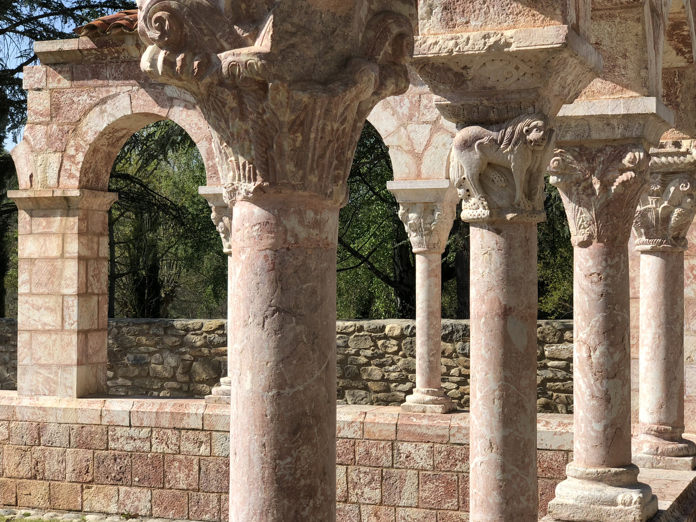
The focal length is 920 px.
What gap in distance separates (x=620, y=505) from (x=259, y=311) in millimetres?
2685

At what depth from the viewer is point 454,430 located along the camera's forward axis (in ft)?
22.6

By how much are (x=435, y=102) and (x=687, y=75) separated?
2781 millimetres

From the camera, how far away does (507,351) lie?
3364mm

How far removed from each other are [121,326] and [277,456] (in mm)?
9616

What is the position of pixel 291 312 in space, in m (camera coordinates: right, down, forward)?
(-0.14, 0.12, 2.24)

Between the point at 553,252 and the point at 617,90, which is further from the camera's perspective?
the point at 553,252

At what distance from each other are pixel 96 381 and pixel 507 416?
233 inches

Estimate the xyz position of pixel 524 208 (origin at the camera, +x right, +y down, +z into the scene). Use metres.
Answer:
(0.65, -0.19, 3.36)

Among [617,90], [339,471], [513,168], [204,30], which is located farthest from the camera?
[339,471]

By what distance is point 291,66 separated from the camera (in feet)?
7.27

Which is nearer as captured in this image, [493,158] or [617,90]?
[493,158]

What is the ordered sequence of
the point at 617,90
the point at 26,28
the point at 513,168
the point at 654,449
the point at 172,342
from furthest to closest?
1. the point at 26,28
2. the point at 172,342
3. the point at 654,449
4. the point at 617,90
5. the point at 513,168

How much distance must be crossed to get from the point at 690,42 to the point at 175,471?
5.04 metres

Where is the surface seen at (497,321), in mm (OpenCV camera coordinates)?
(551, 224, 3375)

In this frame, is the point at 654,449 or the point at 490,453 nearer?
the point at 490,453

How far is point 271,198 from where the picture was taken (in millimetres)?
2280

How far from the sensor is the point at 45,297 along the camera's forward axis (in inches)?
334

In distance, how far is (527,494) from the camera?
334cm

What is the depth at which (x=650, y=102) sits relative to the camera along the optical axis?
4.29 m

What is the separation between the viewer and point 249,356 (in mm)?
2269

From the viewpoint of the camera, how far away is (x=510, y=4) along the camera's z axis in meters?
3.28

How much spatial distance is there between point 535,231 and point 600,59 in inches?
28.9
